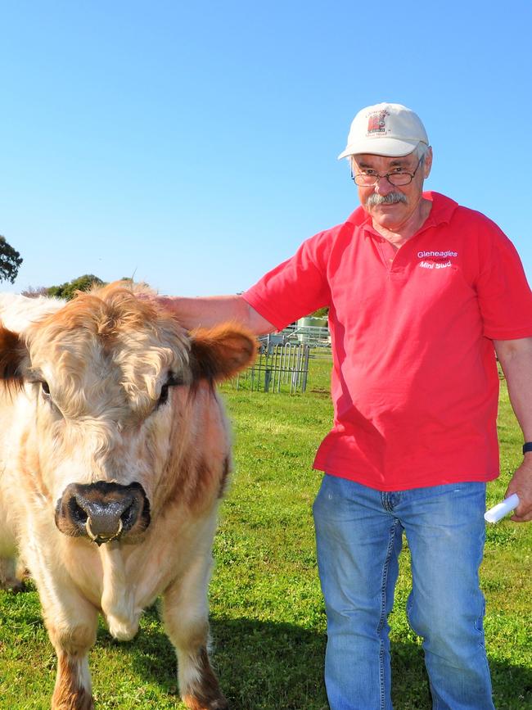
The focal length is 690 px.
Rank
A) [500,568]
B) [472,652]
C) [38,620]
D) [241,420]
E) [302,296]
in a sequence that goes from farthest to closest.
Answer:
1. [241,420]
2. [500,568]
3. [38,620]
4. [302,296]
5. [472,652]

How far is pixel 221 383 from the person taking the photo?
13.3ft

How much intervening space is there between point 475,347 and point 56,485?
2.11m

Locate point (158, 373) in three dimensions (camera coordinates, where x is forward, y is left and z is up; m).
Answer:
(3.35, 0.52, -0.09)

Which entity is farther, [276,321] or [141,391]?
[276,321]

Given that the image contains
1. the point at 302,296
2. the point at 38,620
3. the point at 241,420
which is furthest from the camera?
the point at 241,420

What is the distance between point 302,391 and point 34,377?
20.3 m

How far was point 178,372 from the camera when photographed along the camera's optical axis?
3.60 metres

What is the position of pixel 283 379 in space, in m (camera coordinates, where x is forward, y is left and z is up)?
(25.16, -0.64, -0.89)

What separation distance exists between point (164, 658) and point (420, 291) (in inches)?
121

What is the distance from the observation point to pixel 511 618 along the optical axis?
18.3 feet

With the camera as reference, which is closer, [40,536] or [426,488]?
[426,488]

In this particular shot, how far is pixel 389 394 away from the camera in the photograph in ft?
10.9

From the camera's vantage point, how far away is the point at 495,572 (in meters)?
6.81

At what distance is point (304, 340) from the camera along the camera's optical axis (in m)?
45.3

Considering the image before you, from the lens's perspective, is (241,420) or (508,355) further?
(241,420)

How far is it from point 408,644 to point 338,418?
7.38 ft

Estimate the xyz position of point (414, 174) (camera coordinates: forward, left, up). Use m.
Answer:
(3.40, -0.73, 0.89)

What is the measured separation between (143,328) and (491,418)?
1.79 meters

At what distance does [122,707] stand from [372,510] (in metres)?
2.03

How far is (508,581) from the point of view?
6570mm

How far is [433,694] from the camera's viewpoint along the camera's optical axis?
3.39 m

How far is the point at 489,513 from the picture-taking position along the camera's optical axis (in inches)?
117
